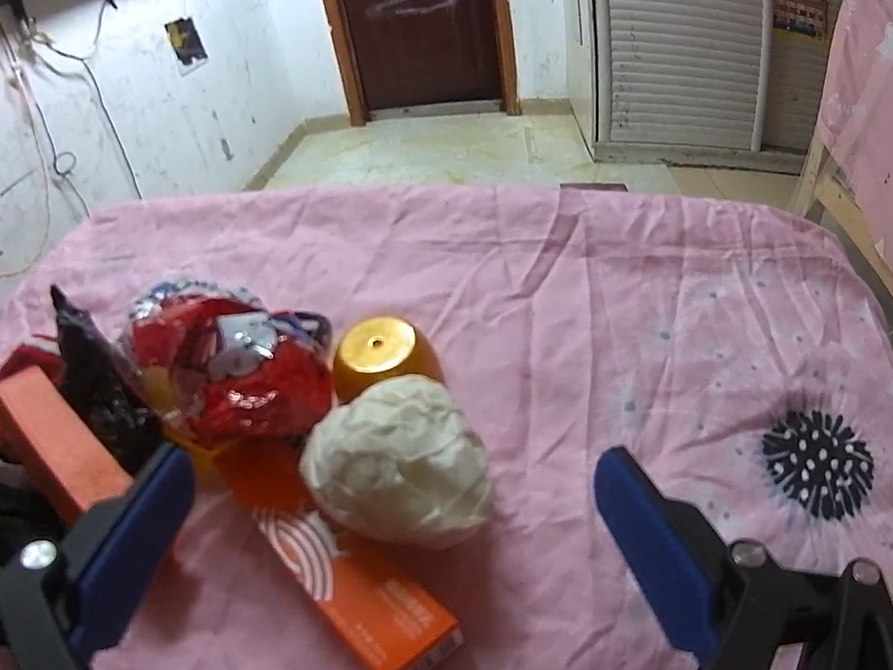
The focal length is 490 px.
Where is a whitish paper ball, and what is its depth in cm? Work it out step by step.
Location: (396, 462)
Edges: (330, 516), (473, 430)
Apparent span = sqrt((473 - 330)^2 + (516 - 430)^2) = 167 px
True span: about 4.2 cm
Distance = focal length * true span / apparent span = 490 * 4.2 / 167 = 12.3 cm
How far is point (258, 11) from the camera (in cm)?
201.4
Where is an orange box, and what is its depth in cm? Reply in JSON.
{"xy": [65, 458], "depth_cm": 13.4}
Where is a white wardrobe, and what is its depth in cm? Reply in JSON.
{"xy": [678, 53], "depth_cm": 143.0}
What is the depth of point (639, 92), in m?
1.587
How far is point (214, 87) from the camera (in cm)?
174.8
